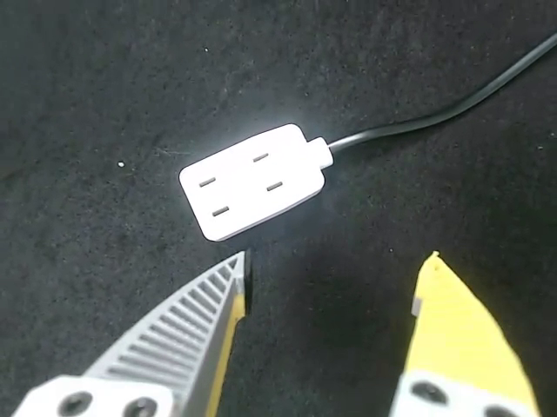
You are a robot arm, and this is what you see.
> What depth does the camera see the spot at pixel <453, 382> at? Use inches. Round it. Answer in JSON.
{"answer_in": 3}
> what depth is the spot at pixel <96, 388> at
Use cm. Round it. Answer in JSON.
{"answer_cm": 7}
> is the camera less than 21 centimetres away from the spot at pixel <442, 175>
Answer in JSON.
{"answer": true}
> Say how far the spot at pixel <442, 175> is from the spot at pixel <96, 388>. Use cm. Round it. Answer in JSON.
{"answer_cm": 14}
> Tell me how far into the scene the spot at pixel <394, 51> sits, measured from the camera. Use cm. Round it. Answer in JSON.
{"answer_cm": 17}
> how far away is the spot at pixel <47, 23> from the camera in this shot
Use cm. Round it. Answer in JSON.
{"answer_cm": 17}
